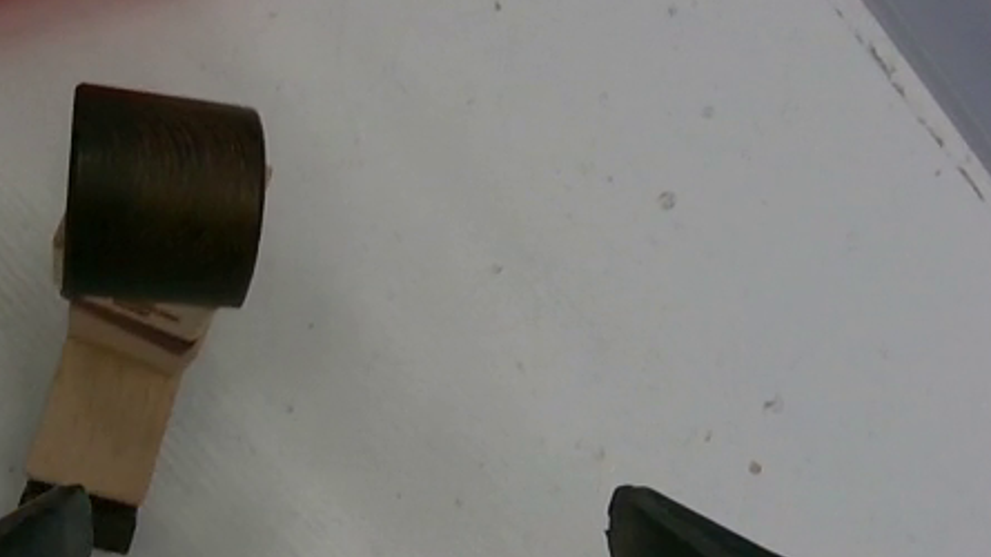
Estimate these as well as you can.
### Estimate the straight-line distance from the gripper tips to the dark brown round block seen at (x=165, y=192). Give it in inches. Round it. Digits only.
2

